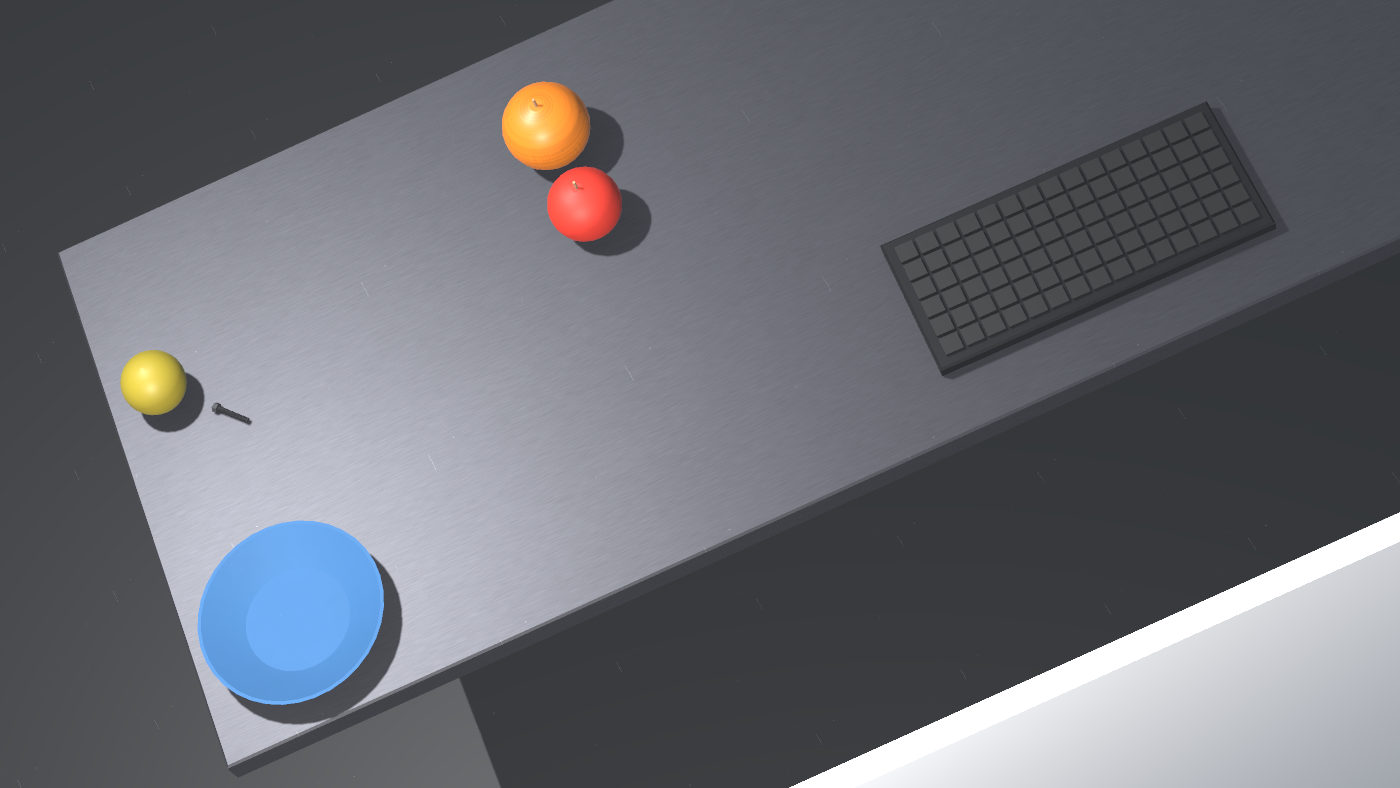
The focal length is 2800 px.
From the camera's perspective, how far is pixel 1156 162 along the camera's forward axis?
2341 mm

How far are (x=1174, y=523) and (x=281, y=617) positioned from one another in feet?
3.907

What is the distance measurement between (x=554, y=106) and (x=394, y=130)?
18.3 centimetres

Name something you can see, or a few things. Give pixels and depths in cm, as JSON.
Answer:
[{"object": "keyboard", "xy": [1076, 238], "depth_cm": 232.6}, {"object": "ball", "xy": [153, 382], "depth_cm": 240.2}]

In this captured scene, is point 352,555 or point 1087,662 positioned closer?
point 1087,662

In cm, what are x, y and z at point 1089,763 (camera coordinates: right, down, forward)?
(30.6, 29.0, 219.5)

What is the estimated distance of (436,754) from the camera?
10.496 feet

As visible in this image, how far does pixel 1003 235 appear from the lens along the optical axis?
2.341m

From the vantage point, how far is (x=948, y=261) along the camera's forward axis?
2344 millimetres

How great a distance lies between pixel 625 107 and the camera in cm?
248.3

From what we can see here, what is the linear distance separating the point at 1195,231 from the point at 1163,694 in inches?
16.25

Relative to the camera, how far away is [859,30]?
246.9 cm

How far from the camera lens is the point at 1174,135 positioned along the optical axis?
234.7cm

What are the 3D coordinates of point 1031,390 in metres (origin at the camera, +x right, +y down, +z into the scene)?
(0.272, -0.003, 2.297)

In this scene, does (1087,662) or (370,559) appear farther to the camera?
(370,559)

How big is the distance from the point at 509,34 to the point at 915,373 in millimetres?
1397

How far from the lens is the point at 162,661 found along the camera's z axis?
130.49 inches

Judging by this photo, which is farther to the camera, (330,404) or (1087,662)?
(330,404)
